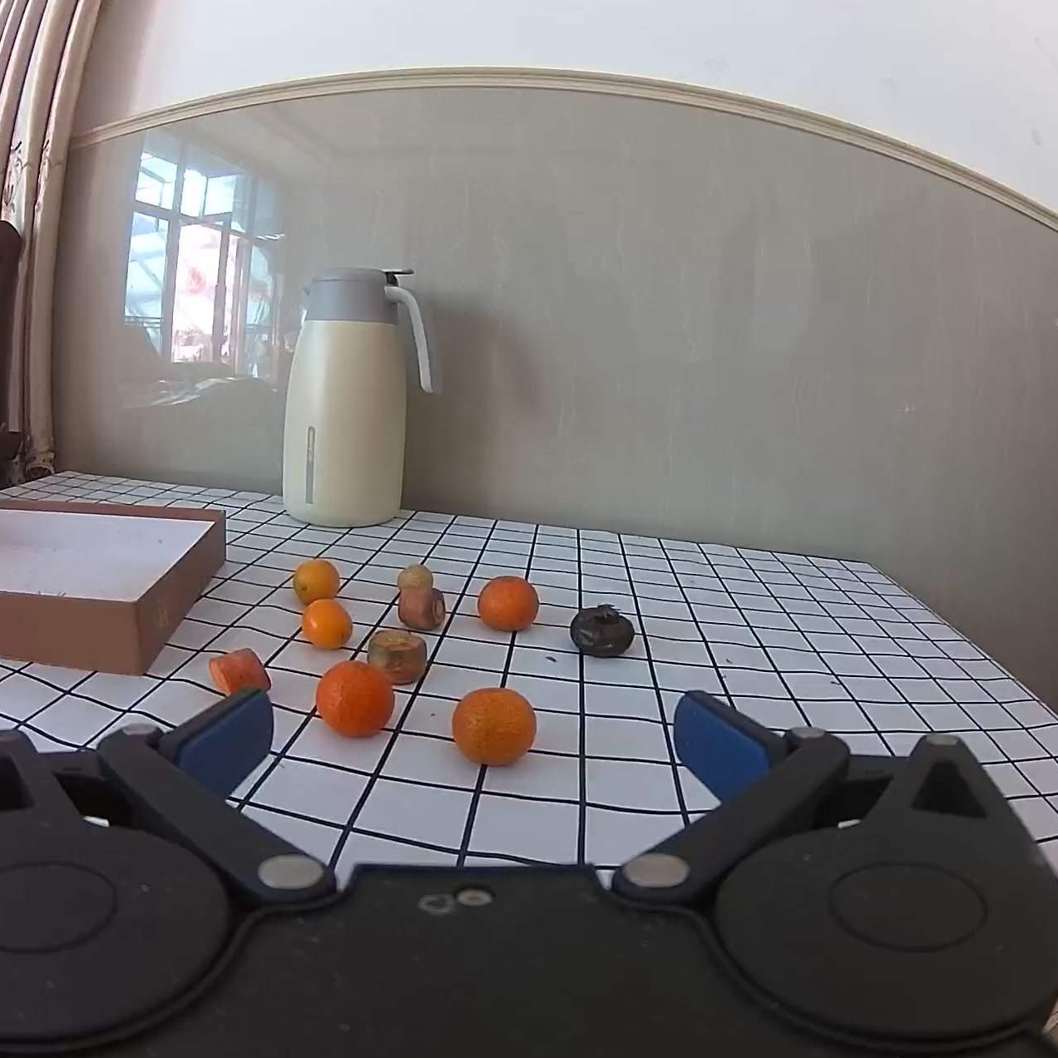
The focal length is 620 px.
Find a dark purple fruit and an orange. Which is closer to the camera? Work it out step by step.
Dark purple fruit: pixel (599, 630), depth ~ 40.5 cm
Orange: pixel (354, 698), depth ~ 29.4 cm
Depths: 29.4 < 40.5
Closer to the camera: orange
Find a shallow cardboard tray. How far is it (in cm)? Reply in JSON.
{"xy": [49, 563], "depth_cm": 46.3}
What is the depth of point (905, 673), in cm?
39.1
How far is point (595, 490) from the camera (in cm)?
73.9
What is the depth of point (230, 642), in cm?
38.5
